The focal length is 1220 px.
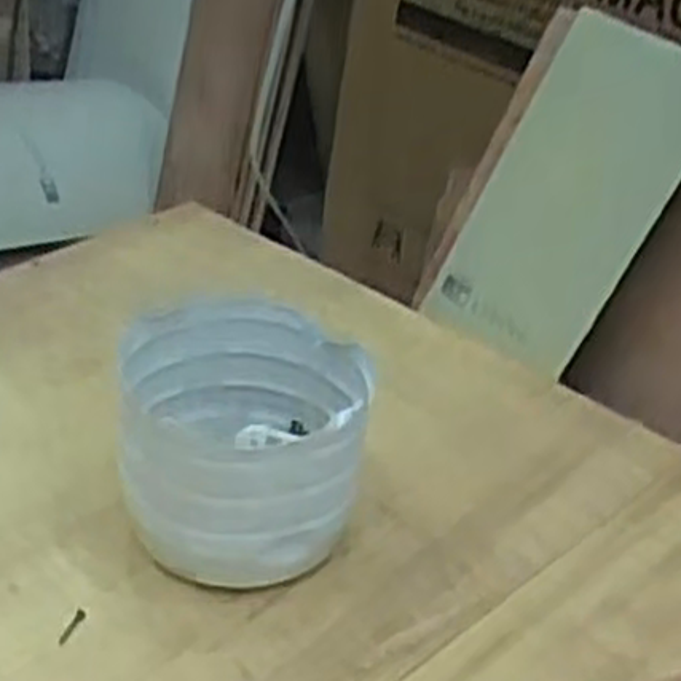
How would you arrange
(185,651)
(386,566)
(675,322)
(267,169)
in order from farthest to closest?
(267,169) → (675,322) → (386,566) → (185,651)

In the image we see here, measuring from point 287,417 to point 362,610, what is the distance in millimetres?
174

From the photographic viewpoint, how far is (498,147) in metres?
1.10

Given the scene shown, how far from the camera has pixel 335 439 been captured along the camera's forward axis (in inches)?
30.04

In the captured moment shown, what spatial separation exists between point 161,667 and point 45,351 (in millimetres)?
379

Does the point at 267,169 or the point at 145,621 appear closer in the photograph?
the point at 145,621

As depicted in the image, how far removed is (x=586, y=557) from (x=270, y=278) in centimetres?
48.3

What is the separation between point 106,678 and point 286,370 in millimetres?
272

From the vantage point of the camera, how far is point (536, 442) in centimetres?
100.5

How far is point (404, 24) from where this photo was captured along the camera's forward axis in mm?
1217

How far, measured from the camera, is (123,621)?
0.80 metres

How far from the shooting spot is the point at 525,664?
0.79 m

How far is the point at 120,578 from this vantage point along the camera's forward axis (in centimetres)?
83.5

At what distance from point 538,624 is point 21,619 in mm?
347

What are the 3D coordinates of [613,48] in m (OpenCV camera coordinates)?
(0.226, -0.242, 1.065)

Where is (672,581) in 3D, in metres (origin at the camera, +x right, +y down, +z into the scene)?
(0.234, 0.171, 0.875)

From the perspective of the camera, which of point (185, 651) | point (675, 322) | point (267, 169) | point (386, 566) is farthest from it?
point (267, 169)

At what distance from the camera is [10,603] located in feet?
2.62

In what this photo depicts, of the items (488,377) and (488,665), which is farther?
(488,377)

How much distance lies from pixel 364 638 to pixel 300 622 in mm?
44

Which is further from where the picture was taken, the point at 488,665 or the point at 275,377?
the point at 275,377

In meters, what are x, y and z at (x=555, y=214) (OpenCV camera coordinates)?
(0.196, -0.114, 1.151)

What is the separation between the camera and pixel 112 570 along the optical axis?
84.2cm
